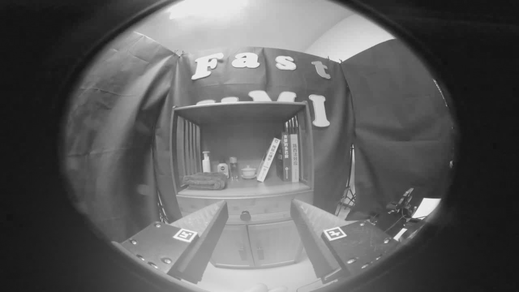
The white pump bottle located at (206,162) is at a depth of 70.0 cm.
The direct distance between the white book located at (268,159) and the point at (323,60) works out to 140.1 cm.
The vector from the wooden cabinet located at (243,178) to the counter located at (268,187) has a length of 21.6 cm.
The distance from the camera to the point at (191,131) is 61.6 cm.
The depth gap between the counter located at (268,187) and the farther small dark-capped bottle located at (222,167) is 16.9 cm.
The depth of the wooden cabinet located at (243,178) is 72.5 cm.
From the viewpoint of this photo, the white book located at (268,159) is 65.2 cm away.
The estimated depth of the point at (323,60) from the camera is 101.1 cm.
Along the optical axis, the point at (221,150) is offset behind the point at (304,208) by 67.7 cm.
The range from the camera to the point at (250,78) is 87.8 cm.
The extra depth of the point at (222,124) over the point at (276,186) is 23.6 cm.
